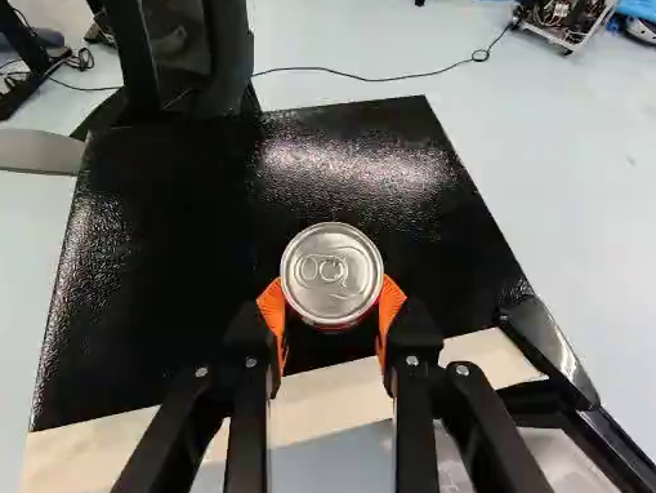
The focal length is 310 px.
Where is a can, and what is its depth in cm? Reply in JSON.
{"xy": [330, 263], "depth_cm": 17.4}
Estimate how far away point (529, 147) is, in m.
1.588
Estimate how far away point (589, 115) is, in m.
1.738
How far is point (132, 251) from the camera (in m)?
0.327
